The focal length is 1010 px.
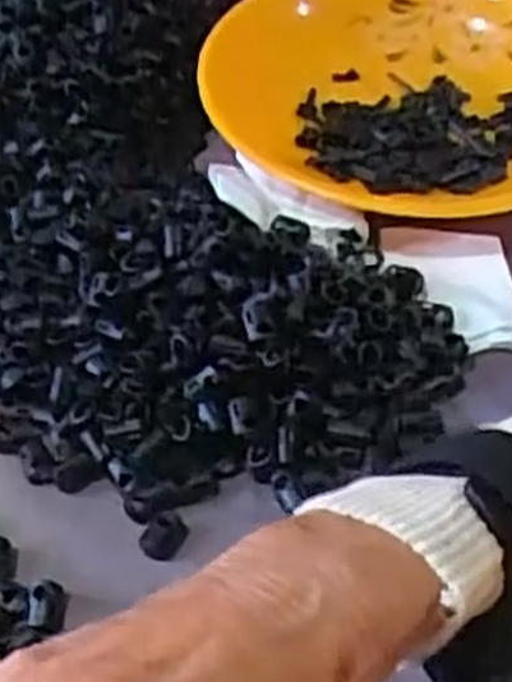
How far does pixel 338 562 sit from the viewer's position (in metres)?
0.247

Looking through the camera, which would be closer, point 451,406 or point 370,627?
point 370,627

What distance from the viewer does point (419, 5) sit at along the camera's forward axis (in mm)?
689

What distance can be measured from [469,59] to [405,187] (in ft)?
0.457

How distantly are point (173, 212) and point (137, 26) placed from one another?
17.6 cm

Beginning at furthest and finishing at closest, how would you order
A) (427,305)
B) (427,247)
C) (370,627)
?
1. (427,247)
2. (427,305)
3. (370,627)

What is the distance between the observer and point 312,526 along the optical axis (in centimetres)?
26.2

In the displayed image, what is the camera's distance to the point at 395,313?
49.1 cm

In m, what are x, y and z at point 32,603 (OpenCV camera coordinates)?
(-0.091, 0.107, 0.398)

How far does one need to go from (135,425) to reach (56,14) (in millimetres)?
310

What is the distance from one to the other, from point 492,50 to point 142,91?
227 millimetres

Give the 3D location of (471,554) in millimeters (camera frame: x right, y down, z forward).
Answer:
(54, 54, 254)

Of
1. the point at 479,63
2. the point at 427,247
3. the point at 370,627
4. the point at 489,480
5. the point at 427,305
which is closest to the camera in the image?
the point at 370,627

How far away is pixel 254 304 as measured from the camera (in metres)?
0.473

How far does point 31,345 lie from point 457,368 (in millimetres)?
209

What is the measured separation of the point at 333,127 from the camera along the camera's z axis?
0.611 meters

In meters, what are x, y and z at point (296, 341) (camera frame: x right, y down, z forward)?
(0.019, 0.001, 0.468)

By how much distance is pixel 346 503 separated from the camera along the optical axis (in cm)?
27.2

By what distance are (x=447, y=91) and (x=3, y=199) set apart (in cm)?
28.4

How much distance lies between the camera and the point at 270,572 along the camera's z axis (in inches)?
9.63

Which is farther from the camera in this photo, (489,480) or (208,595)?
(489,480)

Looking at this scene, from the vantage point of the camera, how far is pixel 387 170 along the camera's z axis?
0.586 m
